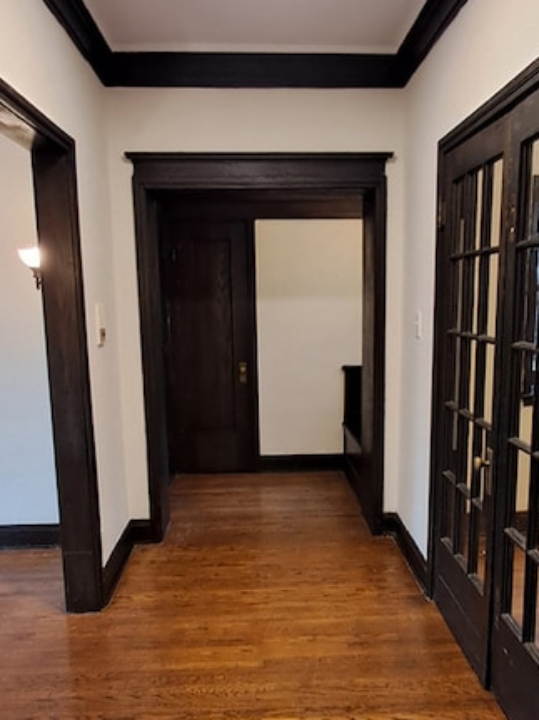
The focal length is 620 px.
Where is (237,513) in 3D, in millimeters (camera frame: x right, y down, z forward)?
(-214, 1090, 4269)

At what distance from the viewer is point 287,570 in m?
3.29

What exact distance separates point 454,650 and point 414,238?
6.57 ft

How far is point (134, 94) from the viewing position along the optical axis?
11.2ft

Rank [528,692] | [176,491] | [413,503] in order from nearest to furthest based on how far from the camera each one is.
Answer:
[528,692] < [413,503] < [176,491]

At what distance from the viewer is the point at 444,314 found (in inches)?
109

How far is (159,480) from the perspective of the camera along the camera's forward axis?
12.4 feet

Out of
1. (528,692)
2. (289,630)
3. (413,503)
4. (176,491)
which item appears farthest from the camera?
(176,491)

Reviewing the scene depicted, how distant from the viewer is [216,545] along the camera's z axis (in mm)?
3673

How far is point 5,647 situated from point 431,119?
302 cm

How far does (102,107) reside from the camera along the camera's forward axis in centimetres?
339

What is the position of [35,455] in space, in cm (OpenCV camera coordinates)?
(-135, 57, 364)

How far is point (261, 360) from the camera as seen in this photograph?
5.37 meters

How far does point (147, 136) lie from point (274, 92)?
2.31 ft

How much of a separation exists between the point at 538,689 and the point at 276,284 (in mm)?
3982

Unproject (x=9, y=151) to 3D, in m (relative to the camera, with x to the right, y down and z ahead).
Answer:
(-1.37, -1.09, 3.48)

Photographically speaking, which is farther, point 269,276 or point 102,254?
point 269,276

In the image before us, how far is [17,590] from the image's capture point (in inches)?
123

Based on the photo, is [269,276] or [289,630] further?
[269,276]

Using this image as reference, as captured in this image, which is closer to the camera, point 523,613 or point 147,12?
point 523,613

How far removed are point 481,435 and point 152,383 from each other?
78.7 inches

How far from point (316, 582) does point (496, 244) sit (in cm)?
189

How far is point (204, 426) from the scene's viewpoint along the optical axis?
5324 mm
